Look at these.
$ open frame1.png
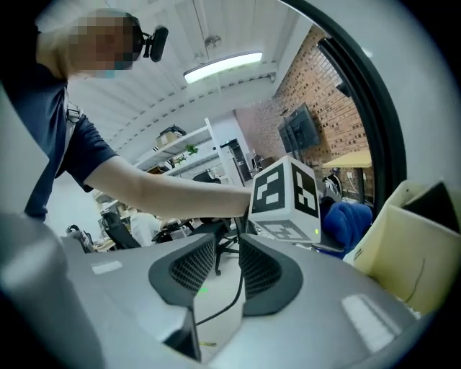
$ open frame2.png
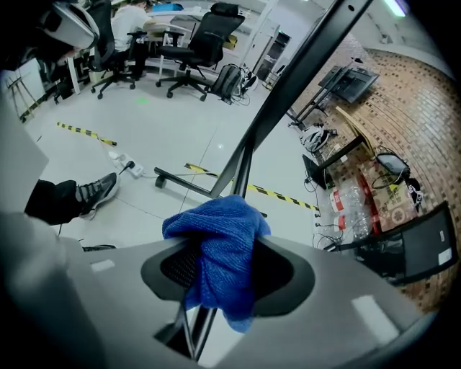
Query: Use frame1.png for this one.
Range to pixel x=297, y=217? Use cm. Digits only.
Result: 8
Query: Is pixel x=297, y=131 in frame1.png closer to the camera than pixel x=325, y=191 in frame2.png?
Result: No
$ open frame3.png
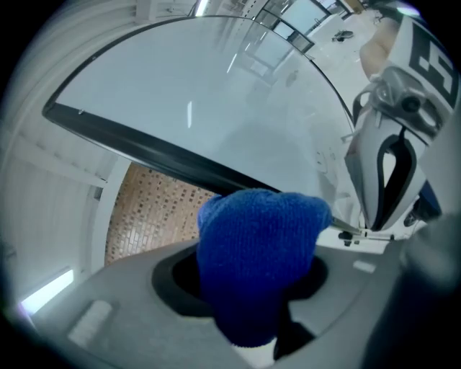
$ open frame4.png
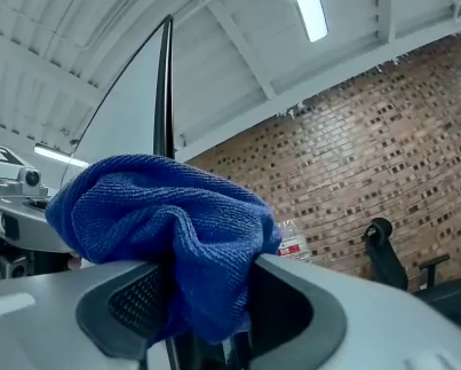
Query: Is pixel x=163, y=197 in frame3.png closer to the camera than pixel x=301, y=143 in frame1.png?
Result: Yes
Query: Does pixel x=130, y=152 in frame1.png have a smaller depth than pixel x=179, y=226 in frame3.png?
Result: No
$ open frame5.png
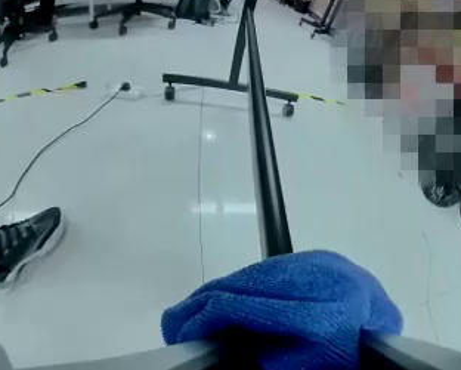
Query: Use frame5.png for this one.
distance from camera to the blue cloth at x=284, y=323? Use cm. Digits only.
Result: 7
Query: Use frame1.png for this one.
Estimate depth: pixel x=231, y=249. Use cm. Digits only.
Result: 120
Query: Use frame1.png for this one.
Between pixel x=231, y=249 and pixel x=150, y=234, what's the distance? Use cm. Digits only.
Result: 98
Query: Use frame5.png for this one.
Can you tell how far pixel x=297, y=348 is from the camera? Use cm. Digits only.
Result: 6
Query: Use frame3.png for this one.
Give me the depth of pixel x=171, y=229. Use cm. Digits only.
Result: 113
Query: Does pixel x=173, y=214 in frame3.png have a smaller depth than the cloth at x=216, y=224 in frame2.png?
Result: No
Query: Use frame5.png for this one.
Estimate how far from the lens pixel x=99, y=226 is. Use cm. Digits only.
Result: 54
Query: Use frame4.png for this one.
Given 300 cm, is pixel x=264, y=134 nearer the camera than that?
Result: Yes
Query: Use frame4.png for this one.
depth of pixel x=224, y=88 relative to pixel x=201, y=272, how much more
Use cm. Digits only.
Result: 178
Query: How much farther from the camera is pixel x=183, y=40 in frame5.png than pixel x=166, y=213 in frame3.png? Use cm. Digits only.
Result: 26
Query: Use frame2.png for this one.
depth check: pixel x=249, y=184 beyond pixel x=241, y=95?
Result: No
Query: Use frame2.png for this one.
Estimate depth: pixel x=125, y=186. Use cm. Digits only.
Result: 40
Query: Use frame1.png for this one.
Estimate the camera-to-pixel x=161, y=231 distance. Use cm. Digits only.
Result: 113
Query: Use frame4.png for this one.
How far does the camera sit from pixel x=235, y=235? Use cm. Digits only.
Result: 9
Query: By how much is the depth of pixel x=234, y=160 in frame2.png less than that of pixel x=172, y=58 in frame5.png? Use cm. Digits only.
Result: 94
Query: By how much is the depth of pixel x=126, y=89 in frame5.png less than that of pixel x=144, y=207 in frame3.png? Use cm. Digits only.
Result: 18
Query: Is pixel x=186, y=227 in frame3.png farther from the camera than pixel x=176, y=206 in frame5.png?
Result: Yes
